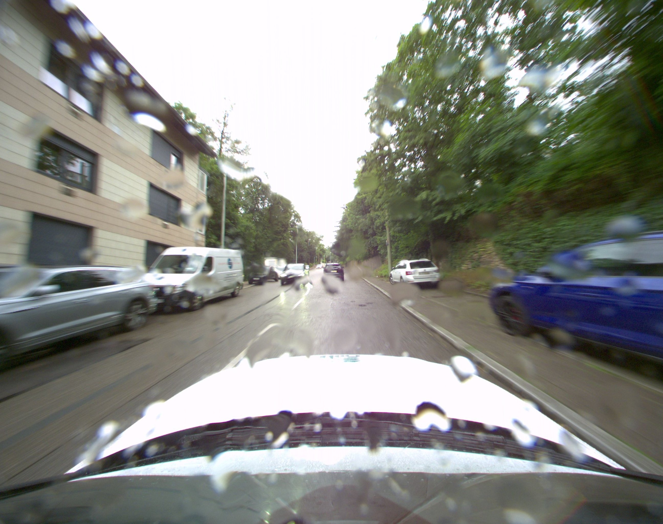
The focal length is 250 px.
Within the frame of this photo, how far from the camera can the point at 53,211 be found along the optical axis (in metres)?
7.59

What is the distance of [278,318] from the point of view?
7170 millimetres

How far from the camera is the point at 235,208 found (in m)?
21.8

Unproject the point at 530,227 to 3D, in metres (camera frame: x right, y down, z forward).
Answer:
(6.61, -1.09, 8.43)

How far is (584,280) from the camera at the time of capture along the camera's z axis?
3239 mm

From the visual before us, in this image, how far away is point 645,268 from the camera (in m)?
2.68

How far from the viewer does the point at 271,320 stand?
708 centimetres

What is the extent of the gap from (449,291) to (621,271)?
8183 millimetres

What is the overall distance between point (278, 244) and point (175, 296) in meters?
47.4

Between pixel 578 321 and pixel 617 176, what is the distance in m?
4.82

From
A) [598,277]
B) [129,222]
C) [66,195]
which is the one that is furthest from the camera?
[129,222]

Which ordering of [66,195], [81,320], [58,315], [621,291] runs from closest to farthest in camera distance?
[621,291] → [58,315] → [81,320] → [66,195]

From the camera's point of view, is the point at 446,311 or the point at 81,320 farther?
the point at 446,311

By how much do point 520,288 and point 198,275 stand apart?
381 inches

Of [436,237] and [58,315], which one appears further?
[436,237]

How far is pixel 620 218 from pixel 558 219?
183 cm

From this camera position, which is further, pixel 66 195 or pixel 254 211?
pixel 254 211

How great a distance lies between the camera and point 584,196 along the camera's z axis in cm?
647

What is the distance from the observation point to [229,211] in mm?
22201

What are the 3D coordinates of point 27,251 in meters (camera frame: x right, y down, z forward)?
(-8.65, -0.24, 6.94)

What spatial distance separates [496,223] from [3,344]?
44.7ft

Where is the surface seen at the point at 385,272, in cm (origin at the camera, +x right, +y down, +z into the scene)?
(432, 99, 2161)

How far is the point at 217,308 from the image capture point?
943cm
